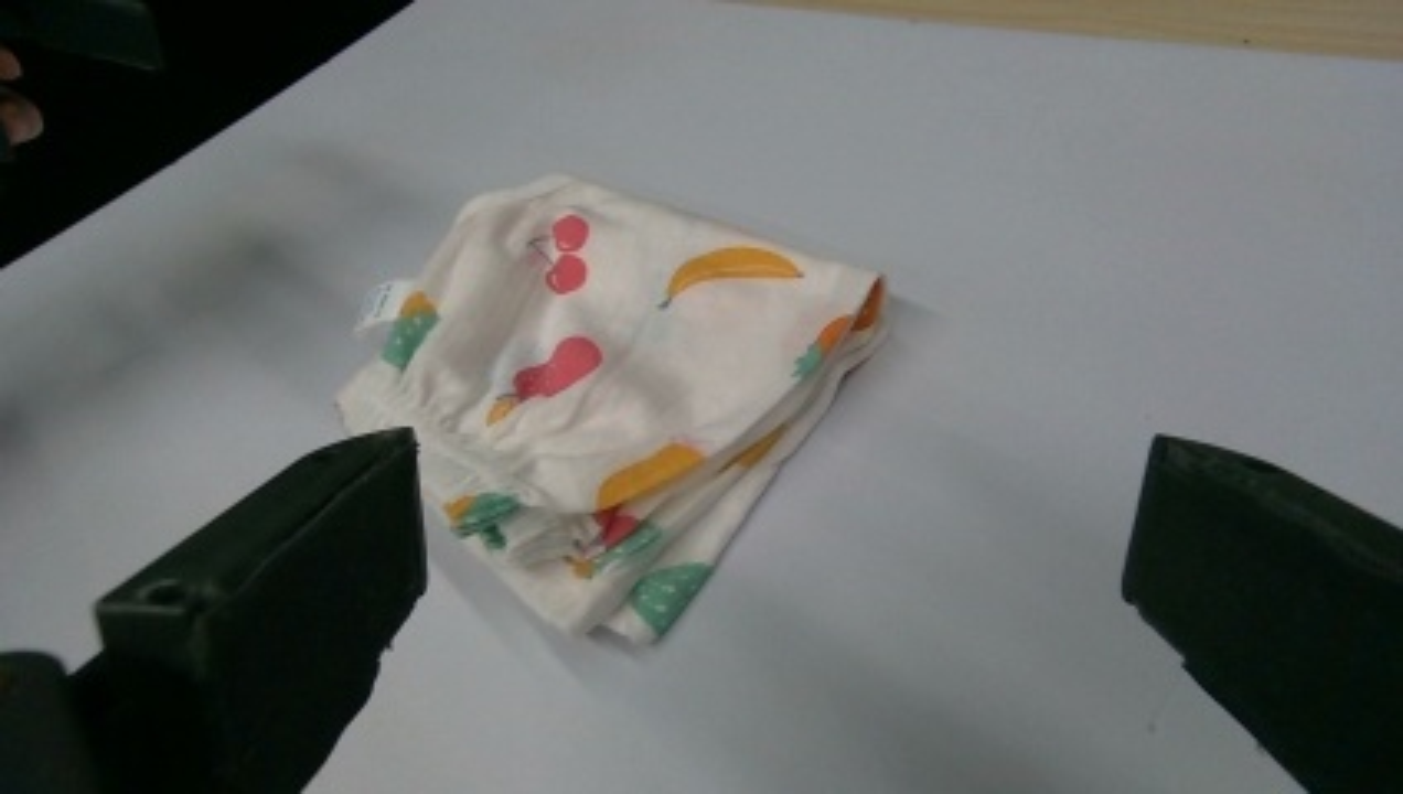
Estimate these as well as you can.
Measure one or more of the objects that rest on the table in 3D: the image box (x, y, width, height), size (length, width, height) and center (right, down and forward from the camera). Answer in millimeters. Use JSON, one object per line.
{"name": "white fruit-print cloth", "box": [338, 175, 549, 467], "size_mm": [147, 133, 36], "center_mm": [-37, -14, 228]}

